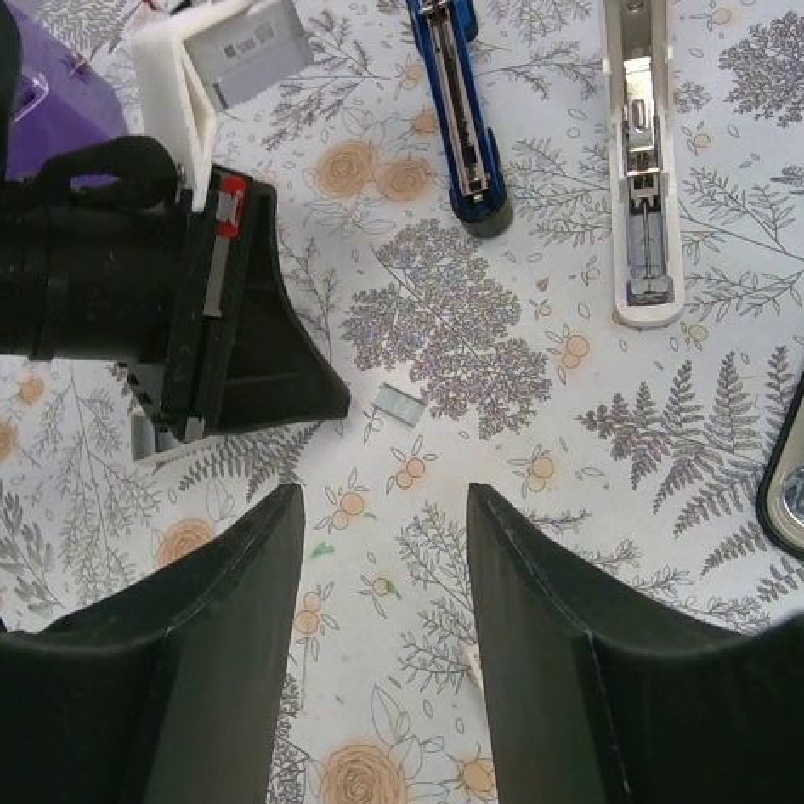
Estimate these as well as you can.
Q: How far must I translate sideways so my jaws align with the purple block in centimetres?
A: left 20.1
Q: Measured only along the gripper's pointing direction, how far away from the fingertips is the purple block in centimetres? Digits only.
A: 32.9
